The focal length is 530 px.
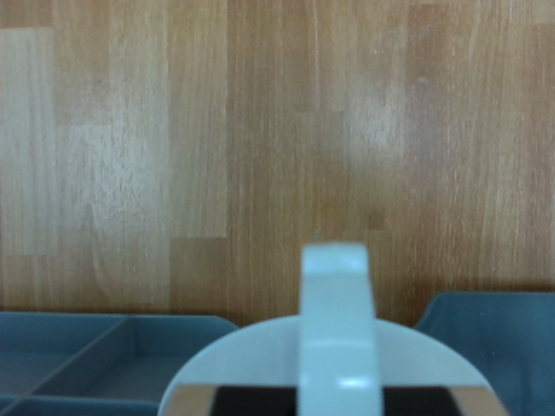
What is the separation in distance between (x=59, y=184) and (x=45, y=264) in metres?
0.039

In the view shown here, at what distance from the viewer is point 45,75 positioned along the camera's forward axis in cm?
24.9

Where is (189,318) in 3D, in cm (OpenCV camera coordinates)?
(-4.3, 5.0, 23.7)

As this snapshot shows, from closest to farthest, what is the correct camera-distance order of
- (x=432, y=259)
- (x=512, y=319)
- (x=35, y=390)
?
(x=35, y=390)
(x=512, y=319)
(x=432, y=259)

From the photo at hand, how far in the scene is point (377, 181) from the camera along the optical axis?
0.243 m

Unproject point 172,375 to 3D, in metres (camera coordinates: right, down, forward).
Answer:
(-0.046, 0.068, 0.217)

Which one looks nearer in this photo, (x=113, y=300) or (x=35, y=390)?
(x=35, y=390)

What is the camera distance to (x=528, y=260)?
241mm

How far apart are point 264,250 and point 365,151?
0.065 metres

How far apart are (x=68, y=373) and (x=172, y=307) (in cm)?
7.5

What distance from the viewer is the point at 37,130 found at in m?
0.251

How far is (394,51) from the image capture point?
9.39 inches

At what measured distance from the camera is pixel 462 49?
0.777ft

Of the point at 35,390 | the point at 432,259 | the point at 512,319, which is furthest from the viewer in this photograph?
the point at 432,259

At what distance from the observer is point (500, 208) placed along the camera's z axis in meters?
0.240

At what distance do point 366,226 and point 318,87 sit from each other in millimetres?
67

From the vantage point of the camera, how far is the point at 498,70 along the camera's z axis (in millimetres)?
237

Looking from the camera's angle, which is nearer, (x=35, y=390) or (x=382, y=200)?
(x=35, y=390)

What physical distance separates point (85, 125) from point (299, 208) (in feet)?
0.351

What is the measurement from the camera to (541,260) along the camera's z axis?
24.1cm

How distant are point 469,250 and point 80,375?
16.9 cm

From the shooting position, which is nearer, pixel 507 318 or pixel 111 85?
pixel 507 318

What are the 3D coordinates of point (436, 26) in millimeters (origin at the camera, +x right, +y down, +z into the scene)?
(66, -80, 237)
